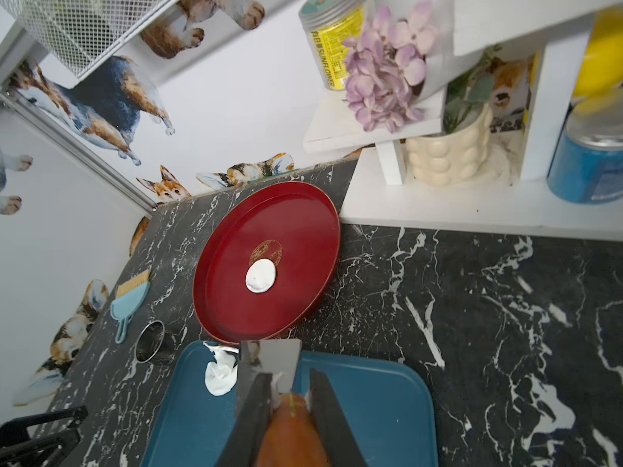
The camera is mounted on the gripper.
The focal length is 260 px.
**what's the gap in depth from the surface at 555,452 to the surface at 212,222
I need it in m.**
0.400

**Next: the surface at 417,403 or the surface at 265,244, which is closer to the camera?**
surface at 417,403

**Which one's further back, the surface at 583,86 or the surface at 360,49?**
surface at 583,86

